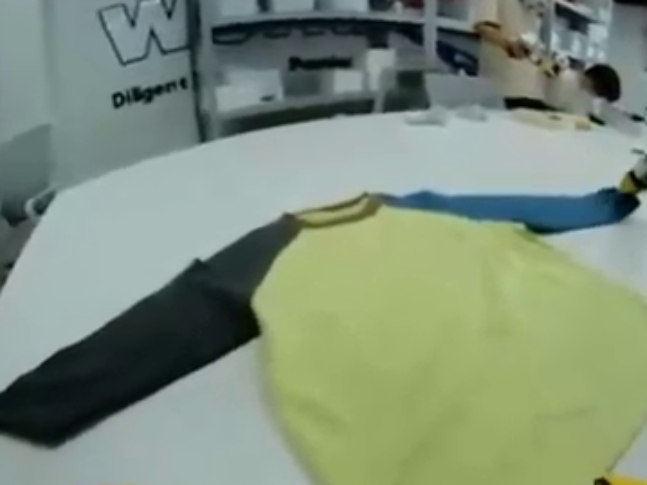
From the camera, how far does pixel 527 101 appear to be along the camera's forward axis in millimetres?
1563

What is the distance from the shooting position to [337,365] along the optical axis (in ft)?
0.874

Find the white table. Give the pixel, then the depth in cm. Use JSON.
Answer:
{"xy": [141, 242], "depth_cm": 49.4}

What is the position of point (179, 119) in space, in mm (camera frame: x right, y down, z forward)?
(-1001, -877, 2449)

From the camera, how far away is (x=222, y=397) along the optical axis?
0.814ft

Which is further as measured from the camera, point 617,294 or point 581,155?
point 581,155

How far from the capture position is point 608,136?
1217 mm

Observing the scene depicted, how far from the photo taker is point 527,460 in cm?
17.7

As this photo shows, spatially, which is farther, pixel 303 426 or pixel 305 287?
pixel 305 287

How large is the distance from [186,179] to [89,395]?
0.556 m

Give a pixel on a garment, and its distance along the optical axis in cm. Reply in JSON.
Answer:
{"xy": [458, 377], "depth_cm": 24.4}

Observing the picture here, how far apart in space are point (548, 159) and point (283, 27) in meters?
2.392

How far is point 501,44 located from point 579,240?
1.412 m

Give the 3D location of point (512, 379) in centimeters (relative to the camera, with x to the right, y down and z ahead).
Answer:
(13.4, 9.4, 23.5)

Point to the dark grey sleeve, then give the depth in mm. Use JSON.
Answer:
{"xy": [134, 350], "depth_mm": 292}

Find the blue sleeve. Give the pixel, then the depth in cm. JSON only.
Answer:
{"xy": [519, 208], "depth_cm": 49.0}

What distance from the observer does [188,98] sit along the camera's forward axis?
7.970 ft

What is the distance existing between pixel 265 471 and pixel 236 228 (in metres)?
0.349

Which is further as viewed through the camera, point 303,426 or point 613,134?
point 613,134

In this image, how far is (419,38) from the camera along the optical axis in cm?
304.2

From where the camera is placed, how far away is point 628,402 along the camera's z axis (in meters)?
0.196
